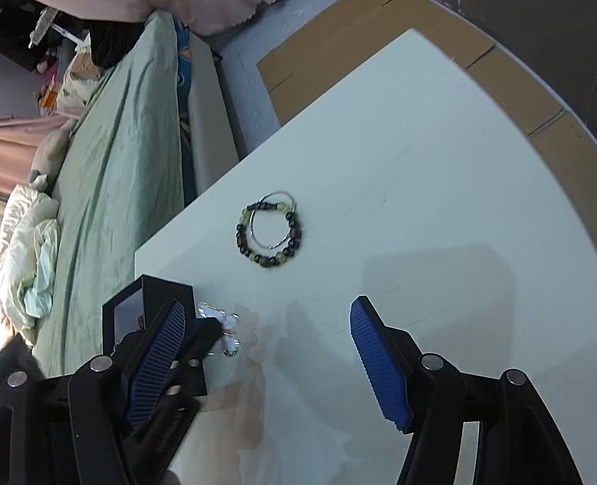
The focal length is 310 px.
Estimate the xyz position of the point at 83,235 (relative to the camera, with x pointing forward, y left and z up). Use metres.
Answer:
(0.631, 0.525, 0.010)

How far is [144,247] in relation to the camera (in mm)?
396

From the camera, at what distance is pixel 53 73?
156.6 centimetres

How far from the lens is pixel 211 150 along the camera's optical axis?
30.73 inches

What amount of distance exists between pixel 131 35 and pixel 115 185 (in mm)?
952

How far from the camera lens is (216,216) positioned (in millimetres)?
316

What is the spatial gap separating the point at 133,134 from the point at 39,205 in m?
0.821

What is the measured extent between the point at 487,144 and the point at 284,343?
0.200m

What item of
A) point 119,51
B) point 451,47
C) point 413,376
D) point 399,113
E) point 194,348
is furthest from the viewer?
point 119,51

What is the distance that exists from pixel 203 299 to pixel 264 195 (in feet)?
0.390

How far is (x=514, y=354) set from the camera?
0.132 meters

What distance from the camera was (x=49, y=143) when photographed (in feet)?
4.187

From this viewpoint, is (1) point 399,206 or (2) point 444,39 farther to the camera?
(2) point 444,39

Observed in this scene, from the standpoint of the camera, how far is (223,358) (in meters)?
0.260

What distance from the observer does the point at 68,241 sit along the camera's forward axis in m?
0.750

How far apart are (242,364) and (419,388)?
7.88 inches

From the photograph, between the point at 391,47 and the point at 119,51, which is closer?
the point at 391,47

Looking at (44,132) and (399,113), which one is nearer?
(399,113)

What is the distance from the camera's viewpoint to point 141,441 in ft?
0.379

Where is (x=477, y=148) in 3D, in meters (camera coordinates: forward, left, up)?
(0.170, -0.117, 0.058)

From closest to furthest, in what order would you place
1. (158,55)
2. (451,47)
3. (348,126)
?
(348,126), (451,47), (158,55)

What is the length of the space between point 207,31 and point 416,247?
5.472ft

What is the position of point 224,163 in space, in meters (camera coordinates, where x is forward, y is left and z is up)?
(0.804, 0.198, 0.214)
